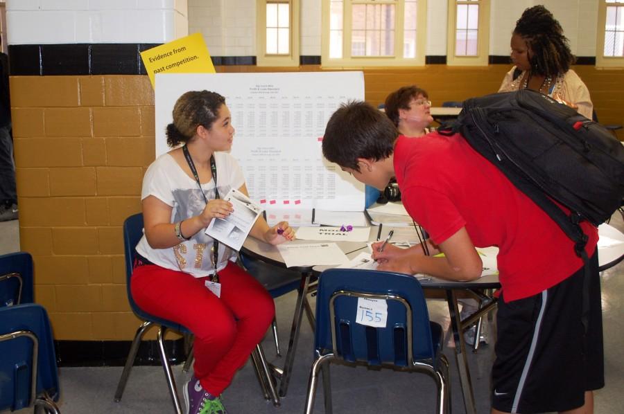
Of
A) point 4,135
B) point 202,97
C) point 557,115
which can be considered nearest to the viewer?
point 557,115

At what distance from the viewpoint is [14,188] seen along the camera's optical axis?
6.15 m

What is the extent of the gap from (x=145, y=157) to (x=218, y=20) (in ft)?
23.0

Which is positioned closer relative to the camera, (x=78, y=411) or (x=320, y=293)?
(x=320, y=293)

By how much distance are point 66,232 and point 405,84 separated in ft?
24.6

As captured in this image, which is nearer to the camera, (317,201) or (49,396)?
(49,396)

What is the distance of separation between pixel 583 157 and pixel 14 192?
19.7 feet

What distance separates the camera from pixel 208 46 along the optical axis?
9344 millimetres

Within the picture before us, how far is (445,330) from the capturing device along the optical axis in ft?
11.1

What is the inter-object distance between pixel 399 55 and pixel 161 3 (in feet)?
24.2

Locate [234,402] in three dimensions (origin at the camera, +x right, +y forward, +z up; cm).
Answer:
(-34, 260, -85)

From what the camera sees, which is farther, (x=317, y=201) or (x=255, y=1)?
(x=255, y=1)

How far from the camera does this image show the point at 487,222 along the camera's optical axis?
1579mm

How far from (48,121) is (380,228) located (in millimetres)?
1585

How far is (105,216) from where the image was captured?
2834mm

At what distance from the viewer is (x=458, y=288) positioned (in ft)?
6.03

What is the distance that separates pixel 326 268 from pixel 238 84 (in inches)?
48.2

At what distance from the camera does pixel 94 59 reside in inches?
107

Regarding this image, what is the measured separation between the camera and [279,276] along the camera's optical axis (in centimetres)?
272

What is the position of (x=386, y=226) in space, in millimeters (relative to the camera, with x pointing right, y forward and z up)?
(325, 2607, -83)

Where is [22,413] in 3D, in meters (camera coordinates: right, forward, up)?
(-1.16, 2.40, -0.83)

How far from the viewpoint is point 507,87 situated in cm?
341

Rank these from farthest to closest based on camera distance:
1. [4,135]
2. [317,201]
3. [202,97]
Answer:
1. [4,135]
2. [317,201]
3. [202,97]
